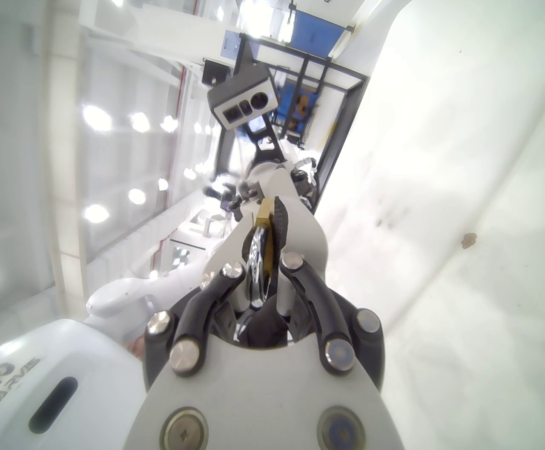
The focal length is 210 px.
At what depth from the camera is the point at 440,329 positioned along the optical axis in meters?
0.161

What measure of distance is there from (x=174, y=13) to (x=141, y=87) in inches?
56.63

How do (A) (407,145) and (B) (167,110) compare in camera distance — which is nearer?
(A) (407,145)

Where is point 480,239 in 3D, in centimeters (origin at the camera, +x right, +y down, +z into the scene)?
(17.7, 1.7, 14.9)

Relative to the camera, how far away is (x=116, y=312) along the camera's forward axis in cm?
38.0

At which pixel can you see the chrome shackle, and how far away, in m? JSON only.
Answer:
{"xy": [257, 259], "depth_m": 0.107}

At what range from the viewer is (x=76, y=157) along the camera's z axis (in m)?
2.760

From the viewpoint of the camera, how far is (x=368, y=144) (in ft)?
1.276

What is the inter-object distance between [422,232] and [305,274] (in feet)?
0.649

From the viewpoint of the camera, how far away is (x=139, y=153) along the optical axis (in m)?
4.123

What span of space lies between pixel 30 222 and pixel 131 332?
3.773 m

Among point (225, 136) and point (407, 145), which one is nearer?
point (407, 145)

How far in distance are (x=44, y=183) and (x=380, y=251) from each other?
4.031m

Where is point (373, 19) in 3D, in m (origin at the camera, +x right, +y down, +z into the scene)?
(1.363, -2.390, 2.232)

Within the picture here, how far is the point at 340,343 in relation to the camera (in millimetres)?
60

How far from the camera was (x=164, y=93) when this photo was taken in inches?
166.38

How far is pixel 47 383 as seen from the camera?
231 millimetres

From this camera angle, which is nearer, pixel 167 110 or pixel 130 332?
pixel 130 332
